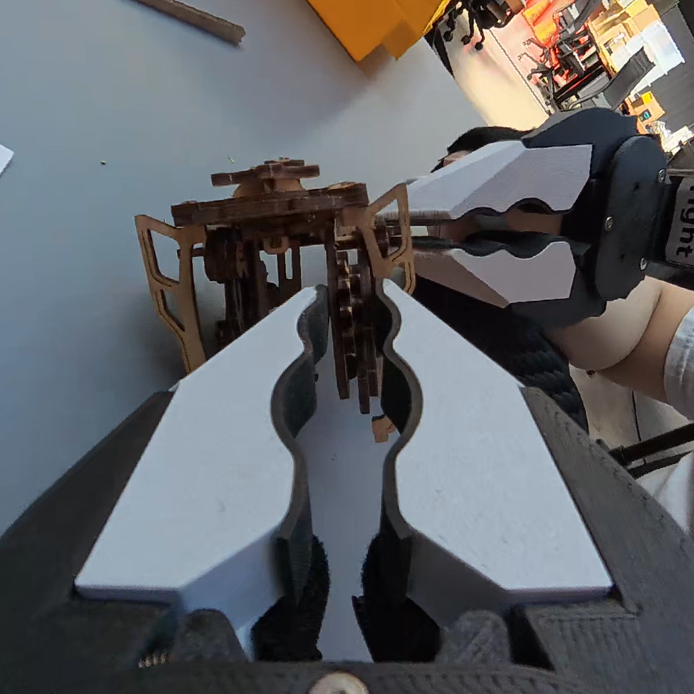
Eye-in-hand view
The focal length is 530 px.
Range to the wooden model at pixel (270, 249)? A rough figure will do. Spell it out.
Fifteen centimetres.

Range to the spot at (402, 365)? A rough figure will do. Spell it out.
Ten centimetres.

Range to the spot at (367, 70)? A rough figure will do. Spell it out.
Forty-two centimetres.

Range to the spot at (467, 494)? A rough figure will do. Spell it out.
Eight centimetres.

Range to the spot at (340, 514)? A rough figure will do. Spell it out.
Twenty centimetres.

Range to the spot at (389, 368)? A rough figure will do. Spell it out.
Ten centimetres.

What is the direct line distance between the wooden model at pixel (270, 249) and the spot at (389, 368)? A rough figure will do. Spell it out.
Seven centimetres.

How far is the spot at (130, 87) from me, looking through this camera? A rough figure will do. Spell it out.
Twenty-two centimetres.

